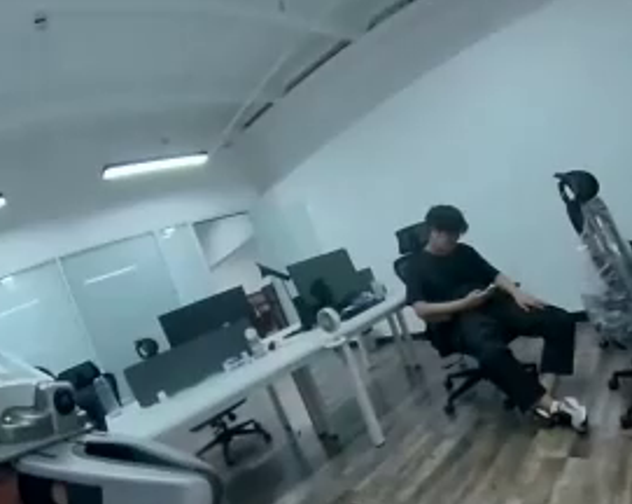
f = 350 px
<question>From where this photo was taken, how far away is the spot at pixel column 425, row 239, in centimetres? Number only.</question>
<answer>222.3</answer>
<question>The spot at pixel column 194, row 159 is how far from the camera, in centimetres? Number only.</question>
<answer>416.6</answer>
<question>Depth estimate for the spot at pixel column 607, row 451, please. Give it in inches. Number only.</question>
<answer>39.9</answer>
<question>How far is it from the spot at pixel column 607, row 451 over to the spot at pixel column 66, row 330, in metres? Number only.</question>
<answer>4.623</answer>
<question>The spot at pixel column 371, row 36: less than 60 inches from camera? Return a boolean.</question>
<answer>false</answer>
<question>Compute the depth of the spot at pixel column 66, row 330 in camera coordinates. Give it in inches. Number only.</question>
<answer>135.1</answer>
